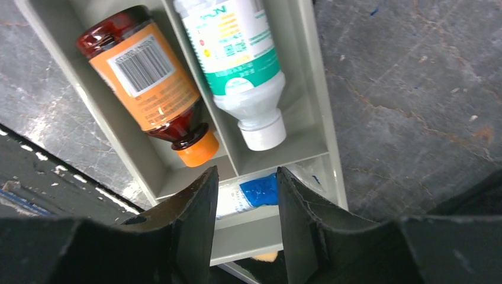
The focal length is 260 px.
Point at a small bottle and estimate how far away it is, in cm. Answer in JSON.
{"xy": [124, 47], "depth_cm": 13.1}
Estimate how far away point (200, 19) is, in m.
0.12
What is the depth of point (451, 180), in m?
0.23
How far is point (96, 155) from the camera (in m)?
0.21
